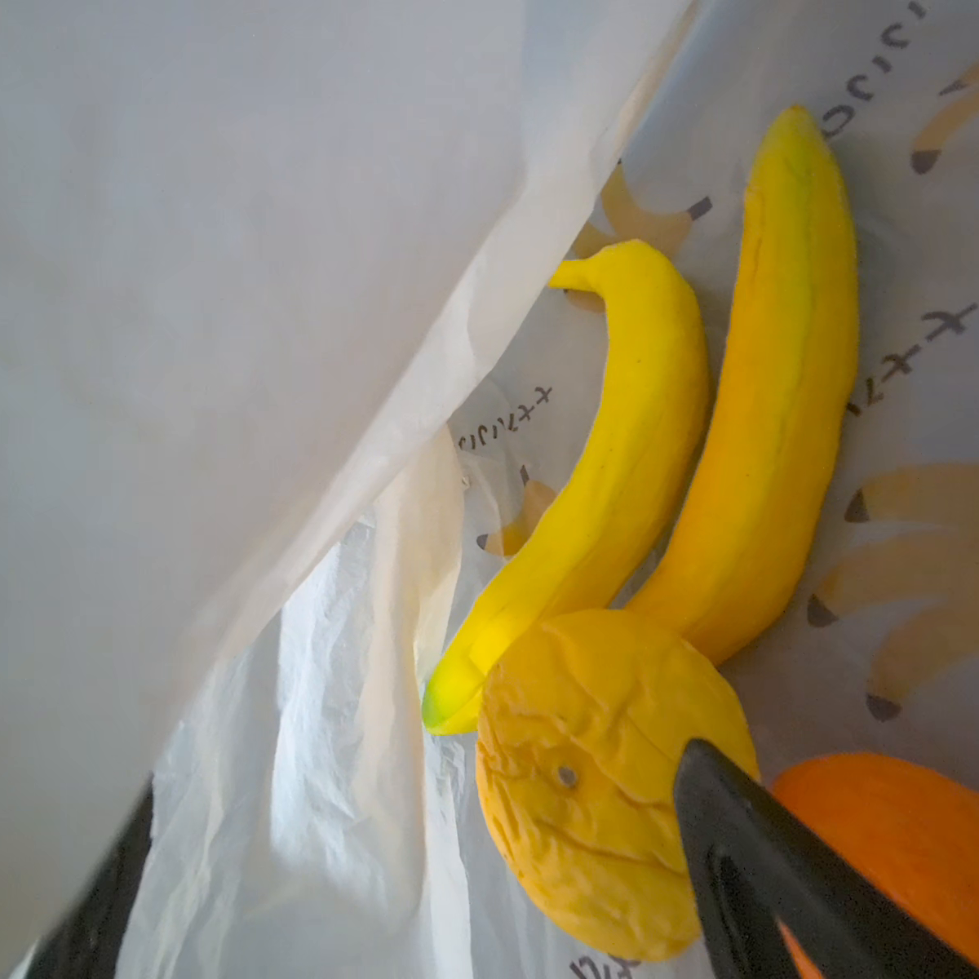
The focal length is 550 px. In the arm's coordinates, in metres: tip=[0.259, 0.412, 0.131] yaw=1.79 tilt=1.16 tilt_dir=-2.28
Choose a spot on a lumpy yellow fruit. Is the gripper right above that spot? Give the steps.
Lumpy yellow fruit: at (583, 790)
Where the gripper would land: (567, 771)
Error right in the image ≈ 0.002 m
Error up in the image ≈ -0.003 m
Image right, in the arm's axes = (cos(yaw), sin(yaw)) = (cos(1.79), sin(1.79)) = (-0.217, 0.976)
Image up, in the arm's axes = (-sin(yaw), cos(yaw)) = (-0.976, -0.217)
Move = error right × image right + error up × image up = 0.002 × (-0.217, 0.976) + (-0.003) × (-0.976, -0.217) = (0.002, 0.003) m
Target = tip + move = (0.259, 0.412) + (0.002, 0.003) = (0.261, 0.415) m
Length of the move = √(0.002² + 0.003²) = 0.004 m
Lined up (within 0.02 m)? 0.004 < 0.02, so yes
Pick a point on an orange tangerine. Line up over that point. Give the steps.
Orange tangerine: at (965, 855)
Where the gripper would land: (567, 771)
Error right in the image ≈ 0.051 m
Error up in the image ≈ -0.010 m
Image right, in the arm's axes = (cos(yaw), sin(yaw)) = (cos(1.79), sin(1.79)) = (-0.217, 0.976)
Image up, in the arm's axes = (-sin(yaw), cos(yaw)) = (-0.976, -0.217)
Move = error right × image right + error up × image up = 0.051 × (-0.217, 0.976) + (-0.010) × (-0.976, -0.217) = (-0.001, 0.052) m
Target = tip + move = (0.259, 0.412) + (-0.001, 0.052) = (0.258, 0.464) m
Length of the move = √((-0.001)² + 0.052²) = 0.052 m
Already lined up (within 0.02 m)? 0.052 ≥ 0.02, so no
